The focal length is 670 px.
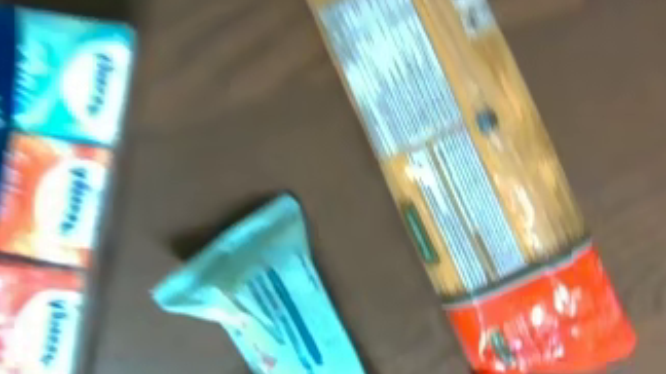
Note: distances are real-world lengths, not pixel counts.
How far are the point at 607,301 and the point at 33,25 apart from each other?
1.003 feet

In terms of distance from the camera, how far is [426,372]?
368 millimetres

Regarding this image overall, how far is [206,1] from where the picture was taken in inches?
13.40

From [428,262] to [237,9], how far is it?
0.163 meters

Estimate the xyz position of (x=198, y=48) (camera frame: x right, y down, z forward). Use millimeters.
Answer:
(-70, -71, 339)

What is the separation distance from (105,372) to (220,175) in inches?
4.59

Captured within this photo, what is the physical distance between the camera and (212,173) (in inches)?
13.38

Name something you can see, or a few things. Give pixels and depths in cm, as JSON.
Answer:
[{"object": "teal packet", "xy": [276, 340], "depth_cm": 30.1}]

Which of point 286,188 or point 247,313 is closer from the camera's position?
point 247,313

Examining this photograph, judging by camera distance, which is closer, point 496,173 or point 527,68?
point 496,173

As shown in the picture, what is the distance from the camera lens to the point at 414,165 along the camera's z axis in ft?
1.113

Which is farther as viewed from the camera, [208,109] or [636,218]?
[636,218]

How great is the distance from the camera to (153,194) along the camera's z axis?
332 mm

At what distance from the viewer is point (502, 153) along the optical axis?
1.130 feet

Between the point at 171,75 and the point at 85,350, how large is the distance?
0.483 ft

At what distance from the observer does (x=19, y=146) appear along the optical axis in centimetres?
26.2

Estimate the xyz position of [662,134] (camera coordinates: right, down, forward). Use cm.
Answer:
(18.4, -2.9, 40.6)

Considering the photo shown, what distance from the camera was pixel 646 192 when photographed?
1.323 ft
